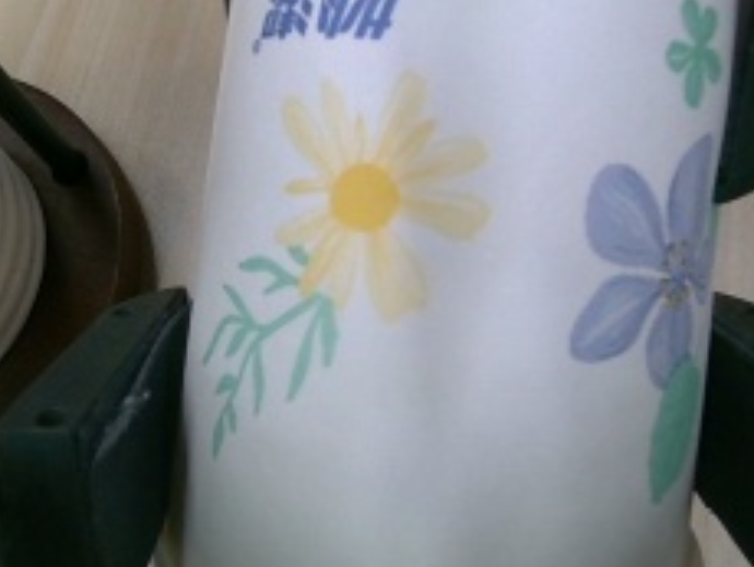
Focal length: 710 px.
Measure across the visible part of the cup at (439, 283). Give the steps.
Real size ≈ 4.6 cm
Opposite edges: (197, 267), (710, 301)
Size in the image = √((710 − 197)² + (301 − 267)²) = 514 px
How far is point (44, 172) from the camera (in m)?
0.162
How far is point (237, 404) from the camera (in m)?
0.062
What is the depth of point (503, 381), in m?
0.055
